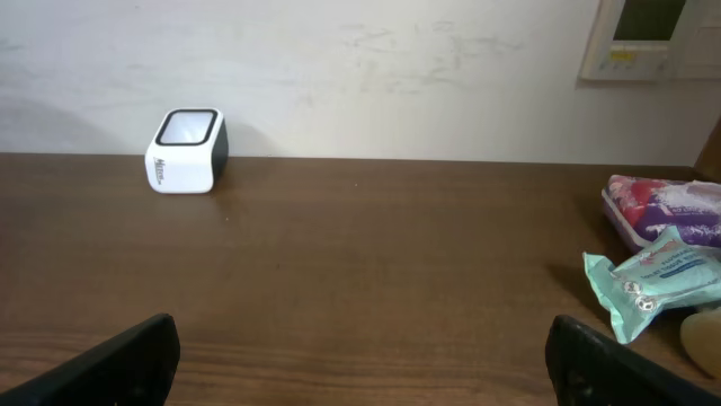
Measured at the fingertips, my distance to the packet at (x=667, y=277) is 0.336 m.
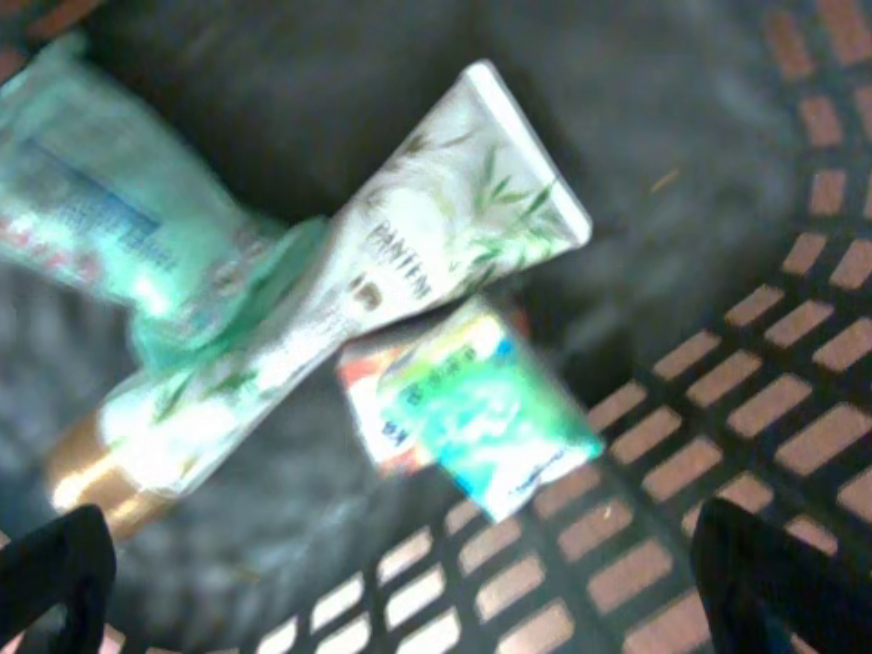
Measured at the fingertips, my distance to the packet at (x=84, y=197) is 0.156 m.
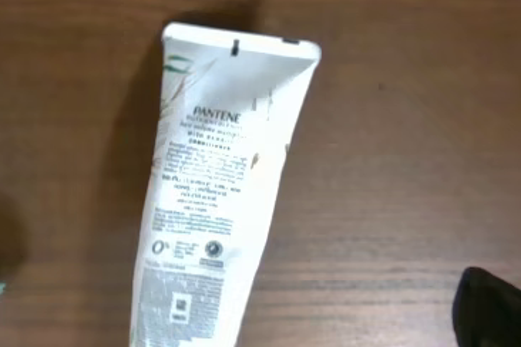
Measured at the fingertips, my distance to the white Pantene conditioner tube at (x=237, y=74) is 0.114 m.
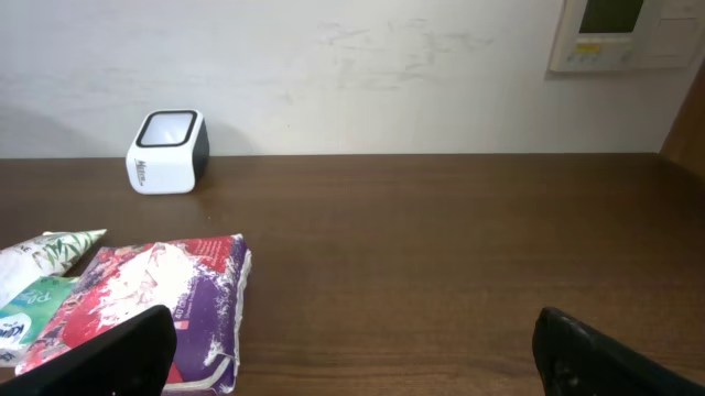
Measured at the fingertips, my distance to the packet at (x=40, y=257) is 0.348 m.
